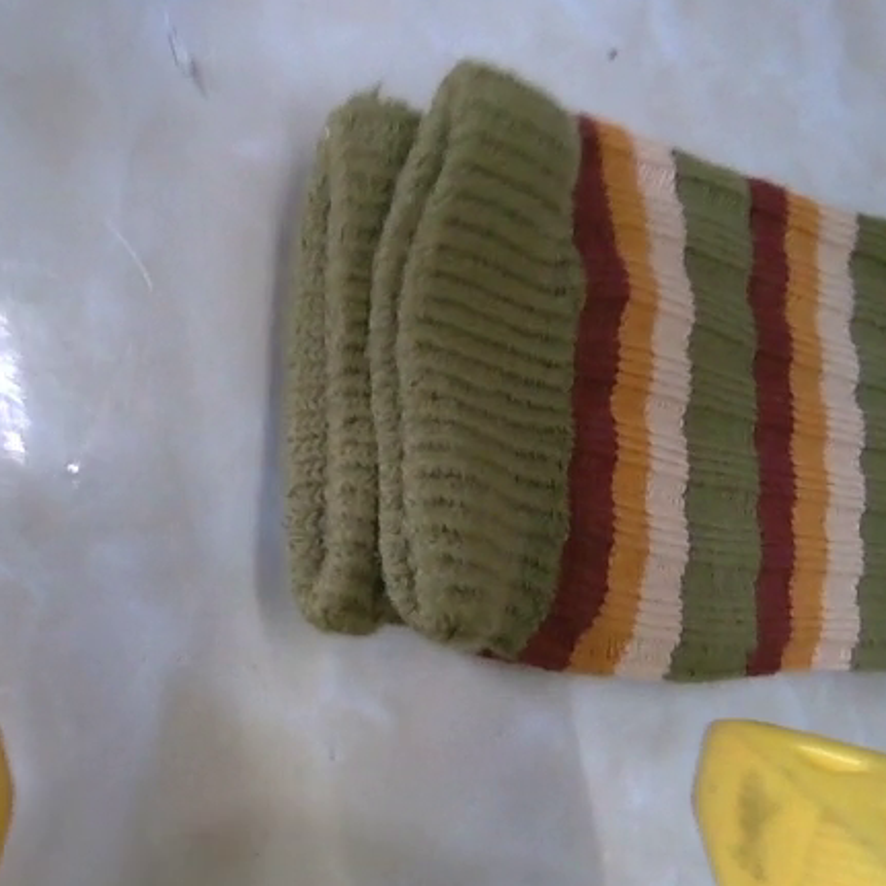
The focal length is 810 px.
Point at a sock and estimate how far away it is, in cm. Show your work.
Pixel: (689, 403)
Endpoints: (684, 153), (684, 679)
Size in the image = 679 − 153 = 526 px
Physical size ≈ 9.2 cm
Depth = focal length × physical size ÷ size in the image = 810 × 9.2 ÷ 526 = 14.2 cm
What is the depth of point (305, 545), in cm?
10.4
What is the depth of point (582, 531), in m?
0.125
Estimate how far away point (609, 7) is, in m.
0.154
